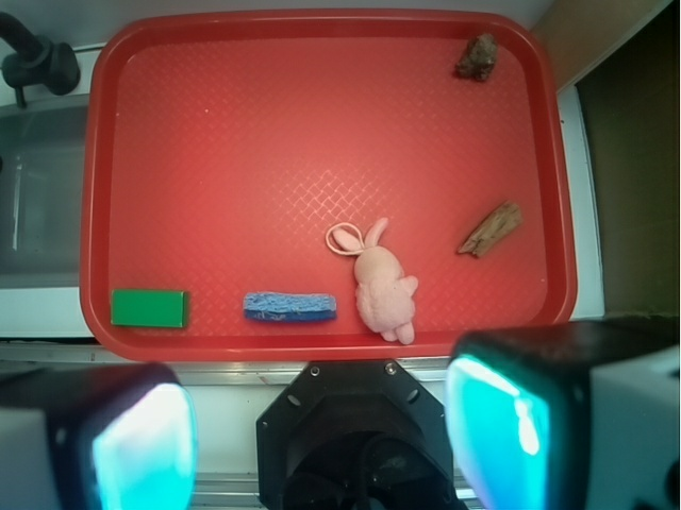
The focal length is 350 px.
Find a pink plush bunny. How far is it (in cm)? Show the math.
Pixel: (383, 292)
Endpoints: (356, 226), (409, 343)
Size in pixels = √((409 − 356)² + (343 − 226)²) = 128 px
Physical size ≈ 10.7 cm
Depth = focal length × physical size ÷ size in pixels = 350 × 10.7 ÷ 128 = 29.3 cm
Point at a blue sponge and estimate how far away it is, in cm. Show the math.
Pixel: (289, 306)
Endpoints: (243, 306), (335, 309)
Size in pixels = √((335 − 243)² + (309 − 306)²) = 92 px
Physical size ≈ 7.5 cm
Depth = focal length × physical size ÷ size in pixels = 350 × 7.5 ÷ 92 = 28.5 cm
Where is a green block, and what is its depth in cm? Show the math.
Pixel: (149, 308)
Endpoints: (148, 327), (150, 290)
Size in pixels = √((150 − 148)² + (327 − 290)²) = 37 px
Physical size ≈ 3.1 cm
Depth = focal length × physical size ÷ size in pixels = 350 × 3.1 ÷ 37 = 29.3 cm
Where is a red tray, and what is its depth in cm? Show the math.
Pixel: (266, 138)
Endpoints: (83, 190), (566, 179)
Size in pixels = √((566 − 83)² + (190 − 179)²) = 483 px
Physical size ≈ 42.3 cm
Depth = focal length × physical size ÷ size in pixels = 350 × 42.3 ÷ 483 = 30.7 cm
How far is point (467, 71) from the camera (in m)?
0.316
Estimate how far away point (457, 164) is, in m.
0.314
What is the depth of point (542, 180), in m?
0.311
